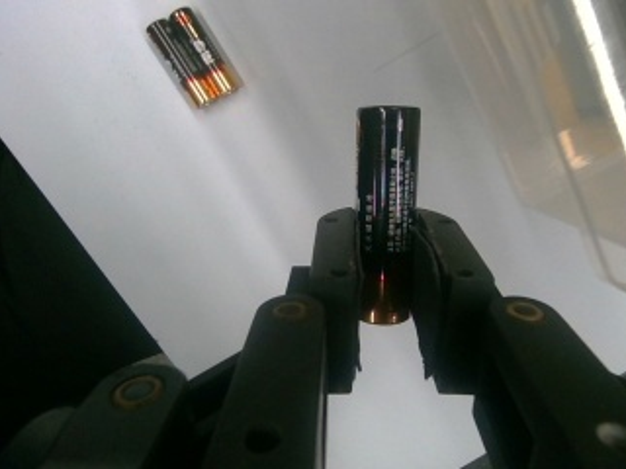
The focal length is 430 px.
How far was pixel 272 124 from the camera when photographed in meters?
0.261

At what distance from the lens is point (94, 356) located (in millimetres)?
354

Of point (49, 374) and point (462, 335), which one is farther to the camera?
point (49, 374)

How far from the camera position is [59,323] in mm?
350

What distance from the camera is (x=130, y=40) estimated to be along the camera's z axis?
25.0cm

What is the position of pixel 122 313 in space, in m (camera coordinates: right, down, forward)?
(-0.146, 0.061, 0.342)

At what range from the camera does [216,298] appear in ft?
0.932

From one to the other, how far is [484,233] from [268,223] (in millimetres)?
143

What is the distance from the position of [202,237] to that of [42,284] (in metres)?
0.160

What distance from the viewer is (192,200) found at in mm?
270

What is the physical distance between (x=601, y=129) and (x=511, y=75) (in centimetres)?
7.3

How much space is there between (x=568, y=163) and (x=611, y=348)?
5.78 inches

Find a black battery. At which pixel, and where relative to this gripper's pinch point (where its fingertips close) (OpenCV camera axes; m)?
[386,196], offset (-0.001, -0.015, -0.013)

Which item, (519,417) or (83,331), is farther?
(83,331)

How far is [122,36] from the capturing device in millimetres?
250

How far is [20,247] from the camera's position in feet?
1.125

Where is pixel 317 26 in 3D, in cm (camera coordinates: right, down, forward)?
(0.3, -12.2, 24.9)

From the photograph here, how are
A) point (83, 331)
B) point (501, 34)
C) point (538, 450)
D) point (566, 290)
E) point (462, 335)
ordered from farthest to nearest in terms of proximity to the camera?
1. point (83, 331)
2. point (566, 290)
3. point (501, 34)
4. point (462, 335)
5. point (538, 450)
